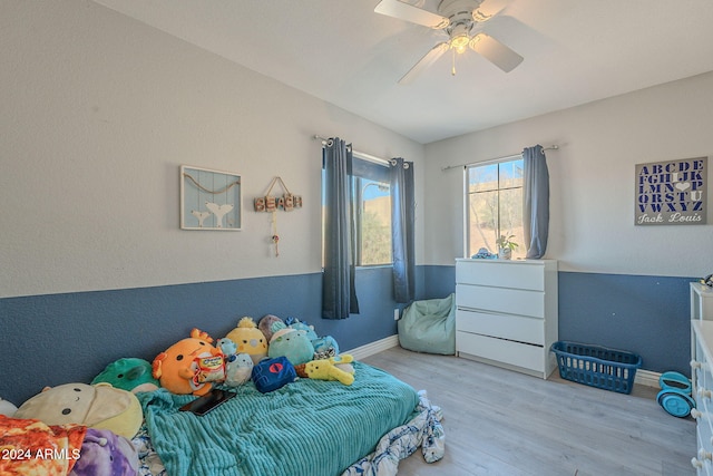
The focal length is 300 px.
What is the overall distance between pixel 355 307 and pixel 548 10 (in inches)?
95.8

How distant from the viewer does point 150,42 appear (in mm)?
1781

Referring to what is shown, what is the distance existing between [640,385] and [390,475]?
7.80ft

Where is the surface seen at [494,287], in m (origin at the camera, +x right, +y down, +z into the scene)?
(1.31, 0.47, 2.84)

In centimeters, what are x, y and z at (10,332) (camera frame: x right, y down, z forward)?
(-160, 44, 138)

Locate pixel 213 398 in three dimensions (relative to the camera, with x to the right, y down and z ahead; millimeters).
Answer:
(-788, 884, 1638)

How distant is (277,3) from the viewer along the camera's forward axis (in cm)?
159

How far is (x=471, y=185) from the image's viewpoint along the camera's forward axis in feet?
11.4

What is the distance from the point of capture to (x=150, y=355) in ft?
5.77

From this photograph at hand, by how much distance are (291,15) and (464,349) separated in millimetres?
3099

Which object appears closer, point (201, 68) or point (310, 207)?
point (201, 68)

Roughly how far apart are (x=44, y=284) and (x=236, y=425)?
1169mm

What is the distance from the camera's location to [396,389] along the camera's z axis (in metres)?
1.77

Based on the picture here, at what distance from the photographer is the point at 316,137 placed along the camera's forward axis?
8.57 ft

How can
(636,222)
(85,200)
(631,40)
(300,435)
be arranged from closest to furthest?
(300,435) → (85,200) → (631,40) → (636,222)

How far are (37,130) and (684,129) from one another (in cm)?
420

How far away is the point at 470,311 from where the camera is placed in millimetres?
2992

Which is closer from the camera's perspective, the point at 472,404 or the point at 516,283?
the point at 472,404

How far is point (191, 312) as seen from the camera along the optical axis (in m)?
1.92

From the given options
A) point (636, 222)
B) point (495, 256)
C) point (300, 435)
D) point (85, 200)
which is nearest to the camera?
point (300, 435)

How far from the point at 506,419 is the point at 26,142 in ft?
10.1

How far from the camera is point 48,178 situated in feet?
4.85

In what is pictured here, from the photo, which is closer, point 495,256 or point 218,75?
point 218,75
